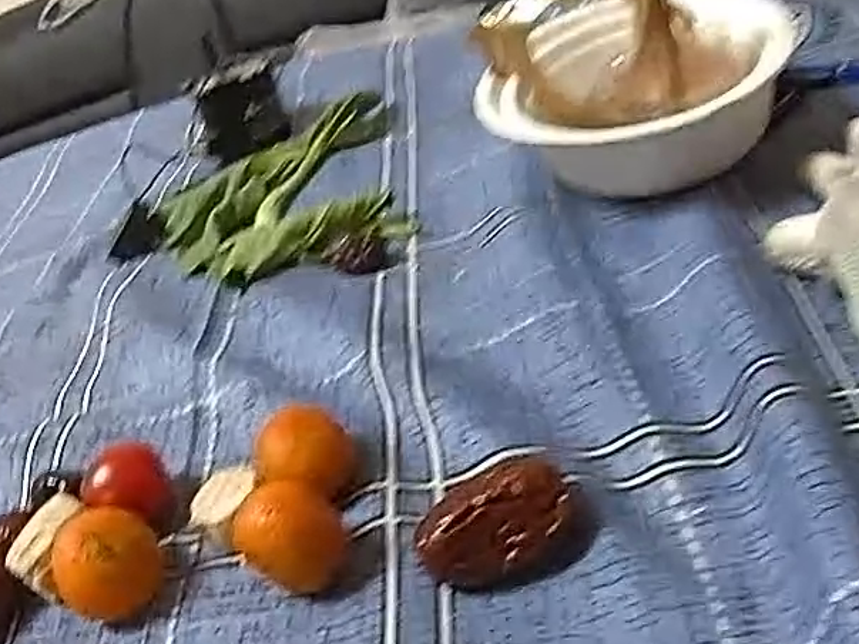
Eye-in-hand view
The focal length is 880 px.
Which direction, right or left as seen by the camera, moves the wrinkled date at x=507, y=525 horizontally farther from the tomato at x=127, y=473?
right
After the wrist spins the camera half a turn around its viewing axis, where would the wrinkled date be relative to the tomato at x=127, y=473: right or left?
left
